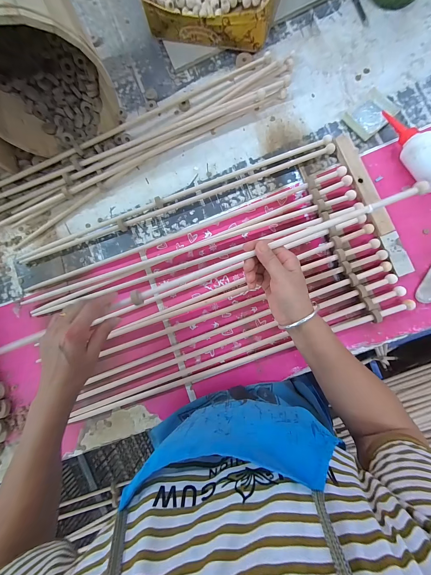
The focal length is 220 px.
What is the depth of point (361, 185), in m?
0.425
